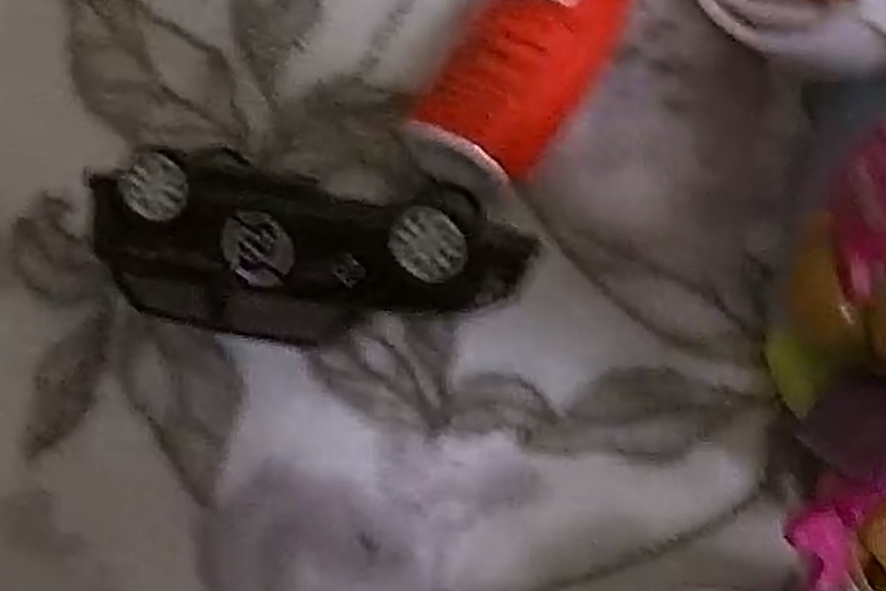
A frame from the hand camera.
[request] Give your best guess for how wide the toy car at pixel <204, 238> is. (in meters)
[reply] 0.025 meters.
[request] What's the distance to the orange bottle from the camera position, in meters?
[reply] 0.154 meters.
